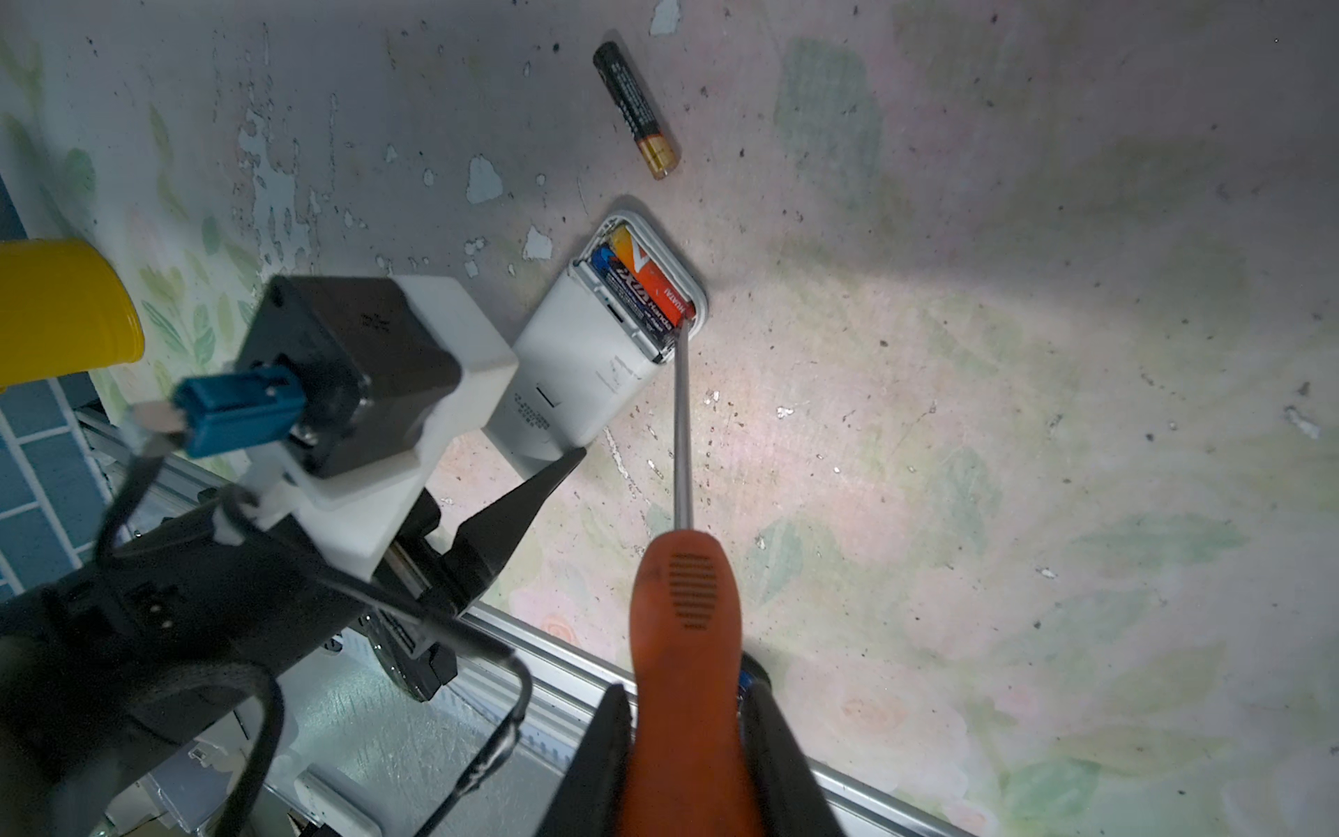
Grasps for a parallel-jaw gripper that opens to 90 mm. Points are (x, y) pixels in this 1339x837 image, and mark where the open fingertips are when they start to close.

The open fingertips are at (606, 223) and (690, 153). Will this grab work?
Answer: No

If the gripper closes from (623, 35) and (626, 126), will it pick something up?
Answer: No

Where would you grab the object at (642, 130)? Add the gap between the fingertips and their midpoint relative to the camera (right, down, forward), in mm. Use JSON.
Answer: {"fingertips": [[609, 145], [674, 80]], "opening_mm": 33, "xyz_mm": [-15, -112, 174]}

